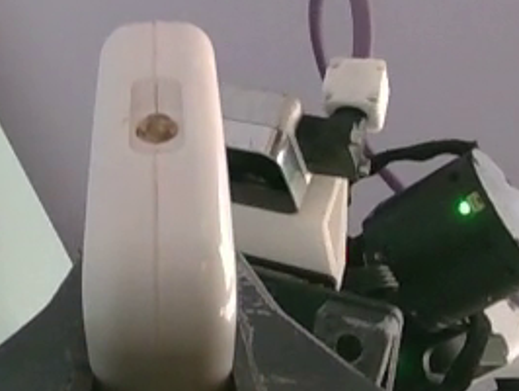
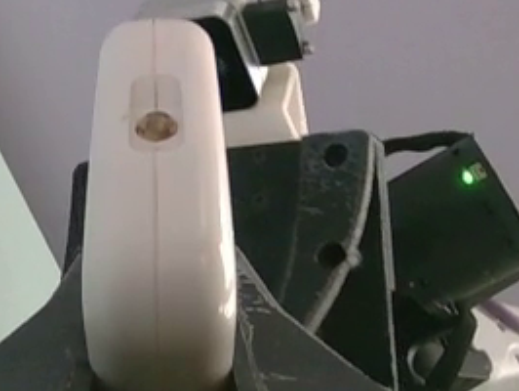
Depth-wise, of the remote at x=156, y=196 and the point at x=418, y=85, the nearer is the remote at x=156, y=196.
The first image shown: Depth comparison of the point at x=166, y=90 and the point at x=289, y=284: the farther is the point at x=289, y=284.
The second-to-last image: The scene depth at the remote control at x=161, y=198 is 8.9 cm.
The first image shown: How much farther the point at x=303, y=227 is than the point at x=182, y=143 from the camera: 17.4 cm.
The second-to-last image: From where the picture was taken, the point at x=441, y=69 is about 79.3 cm away.
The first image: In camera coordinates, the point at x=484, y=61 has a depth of 79.1 cm.
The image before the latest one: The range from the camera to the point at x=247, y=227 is 27.0 cm.
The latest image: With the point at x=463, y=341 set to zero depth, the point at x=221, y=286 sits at -28.1 cm.
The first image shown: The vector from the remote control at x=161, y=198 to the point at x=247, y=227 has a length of 18.2 cm.
